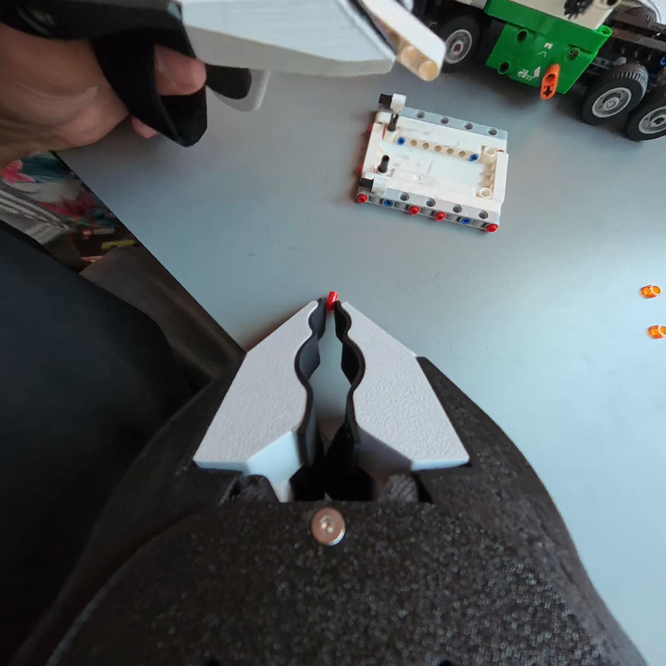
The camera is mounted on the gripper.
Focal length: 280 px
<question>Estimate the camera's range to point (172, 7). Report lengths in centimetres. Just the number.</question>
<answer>7.4</answer>
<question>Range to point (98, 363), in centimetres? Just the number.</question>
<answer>14.8</answer>
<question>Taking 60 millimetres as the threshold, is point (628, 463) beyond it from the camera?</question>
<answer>Yes.</answer>
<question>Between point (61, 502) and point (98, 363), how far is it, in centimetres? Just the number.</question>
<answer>6.5</answer>
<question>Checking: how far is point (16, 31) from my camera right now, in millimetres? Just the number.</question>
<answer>94</answer>
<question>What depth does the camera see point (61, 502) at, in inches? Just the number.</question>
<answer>4.4</answer>
